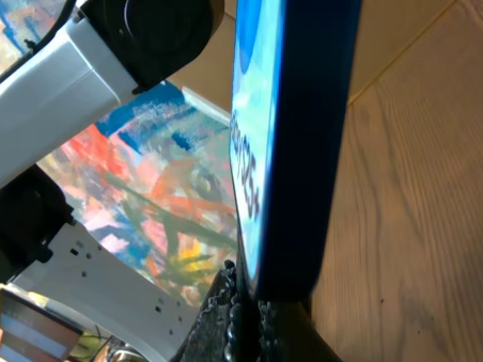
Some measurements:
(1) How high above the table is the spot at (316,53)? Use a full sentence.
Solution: Relative to the table, the height of the spot at (316,53) is 29.3 centimetres.
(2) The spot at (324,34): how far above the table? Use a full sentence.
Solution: The spot at (324,34) is 29.3 centimetres above the table.
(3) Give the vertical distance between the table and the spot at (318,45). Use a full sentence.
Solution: Measured up from the table, the spot at (318,45) is at 29.3 centimetres.
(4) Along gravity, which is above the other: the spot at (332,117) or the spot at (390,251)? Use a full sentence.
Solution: The one that's higher is the spot at (332,117).
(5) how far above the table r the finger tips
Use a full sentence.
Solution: The tool tip's height over the table is 26.5 centimetres.
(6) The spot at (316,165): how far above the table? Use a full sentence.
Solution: Relative to the table, the height of the spot at (316,165) is 28.4 centimetres.
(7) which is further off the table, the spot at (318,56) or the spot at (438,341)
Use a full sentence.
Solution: The one that's higher is the spot at (318,56).
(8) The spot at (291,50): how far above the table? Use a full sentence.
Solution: Relative to the table, the height of the spot at (291,50) is 29.5 centimetres.
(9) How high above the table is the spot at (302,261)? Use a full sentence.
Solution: The spot at (302,261) is 27.7 centimetres above the table.
